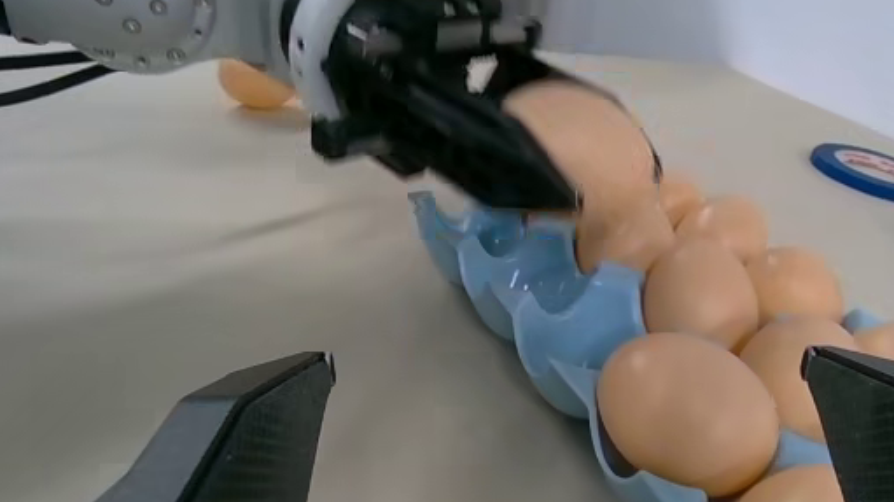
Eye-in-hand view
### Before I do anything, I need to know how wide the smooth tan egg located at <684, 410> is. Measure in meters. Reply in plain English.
Around 0.049 m across.

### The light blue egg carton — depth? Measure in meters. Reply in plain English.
0.221 m from the camera.

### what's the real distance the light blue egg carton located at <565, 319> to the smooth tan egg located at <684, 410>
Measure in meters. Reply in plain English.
I'd say 0.058 m.

